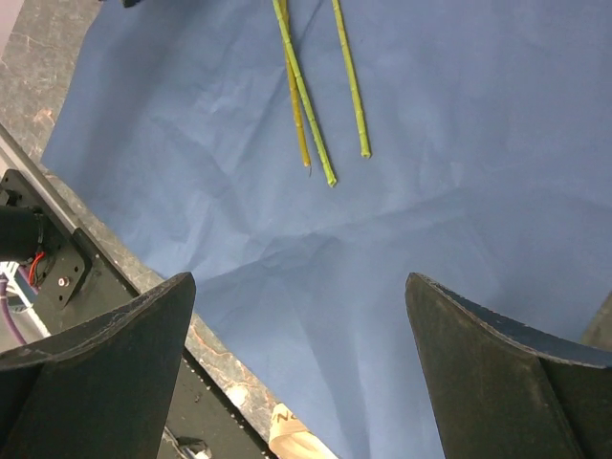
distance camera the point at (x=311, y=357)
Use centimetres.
26.4 centimetres

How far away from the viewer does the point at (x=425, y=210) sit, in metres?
0.257 metres

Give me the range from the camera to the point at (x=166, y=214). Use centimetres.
35.8 centimetres

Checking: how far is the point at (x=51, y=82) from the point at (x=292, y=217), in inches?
14.9 inches

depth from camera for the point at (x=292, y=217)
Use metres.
0.301 metres

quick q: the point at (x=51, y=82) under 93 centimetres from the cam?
yep

